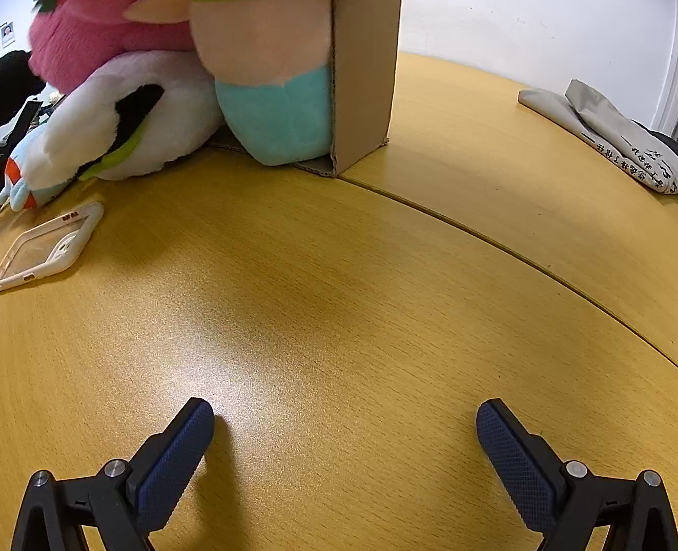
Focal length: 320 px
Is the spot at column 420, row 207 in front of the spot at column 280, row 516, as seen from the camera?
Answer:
No
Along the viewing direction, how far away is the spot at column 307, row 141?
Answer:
It's about 7.9 in away.
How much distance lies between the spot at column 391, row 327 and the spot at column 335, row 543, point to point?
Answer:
My estimate is 3.6 in.
